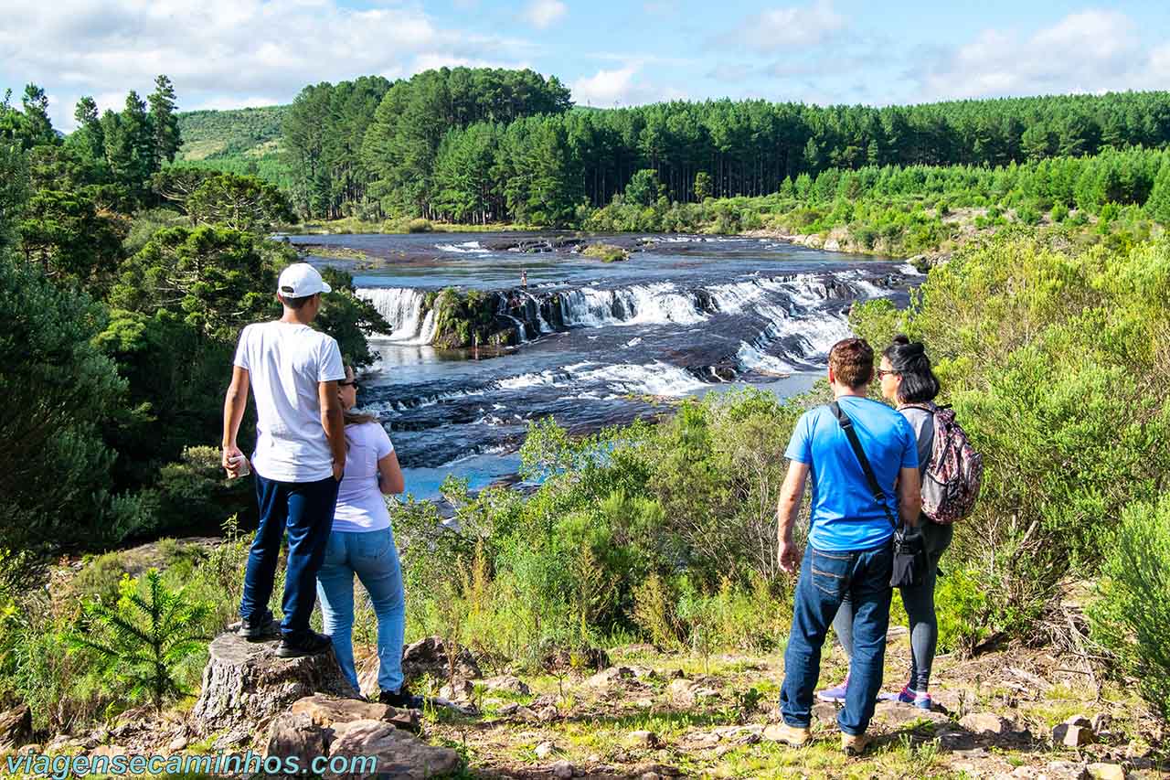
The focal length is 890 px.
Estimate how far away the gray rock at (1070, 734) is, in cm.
463.7
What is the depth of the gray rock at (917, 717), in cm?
481.2
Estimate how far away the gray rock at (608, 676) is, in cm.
607.4
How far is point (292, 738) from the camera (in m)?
3.760
